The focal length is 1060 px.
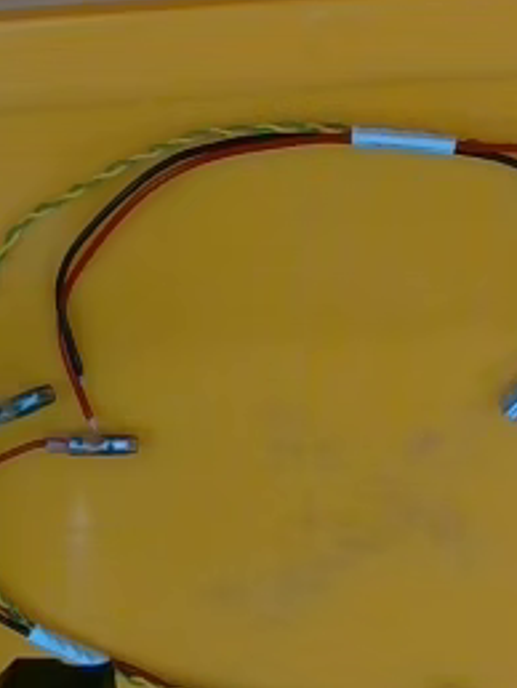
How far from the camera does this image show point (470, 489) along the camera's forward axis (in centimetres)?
28.1

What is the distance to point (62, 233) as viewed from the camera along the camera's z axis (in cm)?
25.1

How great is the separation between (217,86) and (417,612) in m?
0.187

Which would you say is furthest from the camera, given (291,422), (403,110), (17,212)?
(291,422)

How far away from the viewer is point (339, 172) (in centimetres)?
23.7

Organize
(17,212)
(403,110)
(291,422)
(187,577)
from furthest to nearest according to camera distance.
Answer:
1. (187,577)
2. (291,422)
3. (17,212)
4. (403,110)

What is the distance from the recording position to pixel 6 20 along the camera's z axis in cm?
16.2

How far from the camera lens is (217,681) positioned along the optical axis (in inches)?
12.66

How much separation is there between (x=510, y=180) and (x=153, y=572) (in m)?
0.146

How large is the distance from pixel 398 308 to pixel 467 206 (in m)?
0.031

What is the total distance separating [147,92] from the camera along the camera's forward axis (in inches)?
6.49

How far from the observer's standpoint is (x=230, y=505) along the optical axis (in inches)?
11.35

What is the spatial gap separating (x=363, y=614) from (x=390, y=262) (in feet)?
0.359

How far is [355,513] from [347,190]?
93 mm

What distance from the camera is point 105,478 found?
0.940 ft

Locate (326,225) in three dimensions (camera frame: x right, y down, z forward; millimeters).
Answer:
(16, -28, 244)

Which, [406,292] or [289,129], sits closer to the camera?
[289,129]

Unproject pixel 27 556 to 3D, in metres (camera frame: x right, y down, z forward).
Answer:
(-0.061, 0.056, 0.302)

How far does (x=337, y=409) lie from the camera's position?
271 mm

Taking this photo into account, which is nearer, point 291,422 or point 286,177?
point 286,177

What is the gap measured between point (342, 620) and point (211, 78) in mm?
188

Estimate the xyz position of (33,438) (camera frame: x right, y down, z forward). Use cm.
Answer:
(-5.7, 2.3, 28.0)
